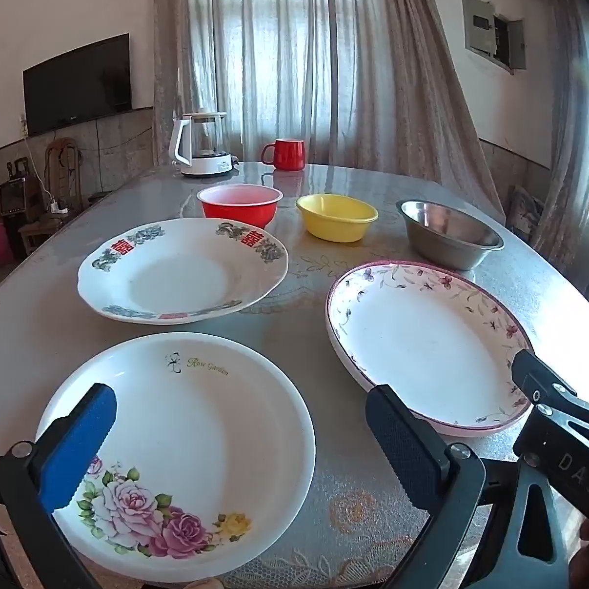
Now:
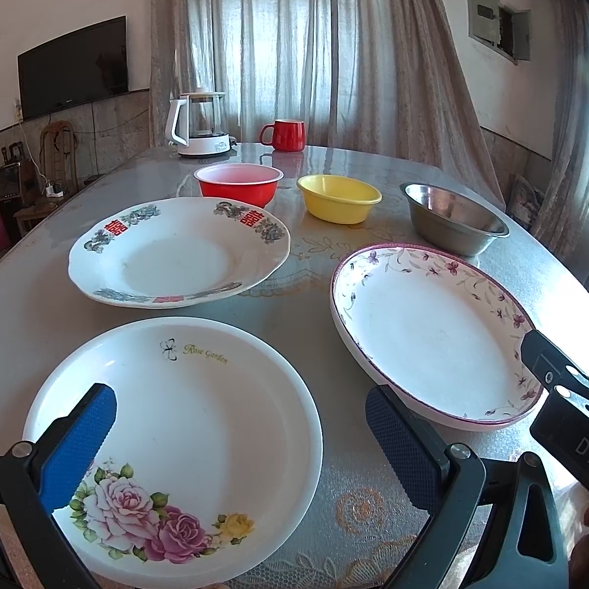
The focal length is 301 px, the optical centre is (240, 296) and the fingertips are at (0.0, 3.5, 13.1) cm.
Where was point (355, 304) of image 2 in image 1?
[350, 320]
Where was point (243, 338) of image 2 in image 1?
[243, 352]
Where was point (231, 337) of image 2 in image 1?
[232, 352]
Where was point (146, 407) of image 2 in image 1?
[151, 415]
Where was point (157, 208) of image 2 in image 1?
[162, 228]
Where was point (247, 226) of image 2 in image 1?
[248, 246]
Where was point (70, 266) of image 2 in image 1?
[79, 283]
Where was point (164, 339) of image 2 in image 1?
[169, 353]
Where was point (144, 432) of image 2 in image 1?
[149, 438]
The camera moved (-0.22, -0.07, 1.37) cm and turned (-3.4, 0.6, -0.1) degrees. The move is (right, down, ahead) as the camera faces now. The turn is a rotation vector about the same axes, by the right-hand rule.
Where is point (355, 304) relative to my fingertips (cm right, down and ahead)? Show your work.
Same point in image 1: (350, 320)
Lens distortion: small
Corrected for the turn = (350, 320) rotated by (3.4, -0.6, 0.1) degrees = (346, 302)
Disparity in x = 346 - 355 = -9 px, too small to triangulate
Depth by eye ≈ 22.9 cm
Right of the camera ≈ 9.3 cm
Down from the camera ≈ 0.6 cm
From the fingertips = (right, down, depth) - fingertips = (9.3, 0.6, 22.9) - (0.0, 3.5, 13.1) = (9.3, -2.9, 9.8) cm
If I closed now, would that point be between the fingertips? no
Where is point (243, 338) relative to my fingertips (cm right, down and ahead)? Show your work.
Same point in image 1: (243, 352)
Lens distortion: small
Corrected for the turn = (243, 352) rotated by (3.4, -0.6, 0.1) degrees = (240, 334)
Disparity in y = 334 - 338 = -4 px, too small to triangulate
Depth by eye ≈ 17.1 cm
Right of the camera = (x - centre x) · depth / focal length = (243 - 240) · 17.1 / 301 = 0.2 cm
Down from the camera = (y - centre y) · depth / focal length = (338 - 296) · 17.1 / 301 = 2.4 cm
From the fingertips = (right, down, depth) - fingertips = (0.2, 2.4, 17.1) - (0.0, 3.5, 13.1) = (0.2, -1.1, 4.0) cm
If I closed now, would that point be between the fingertips? no
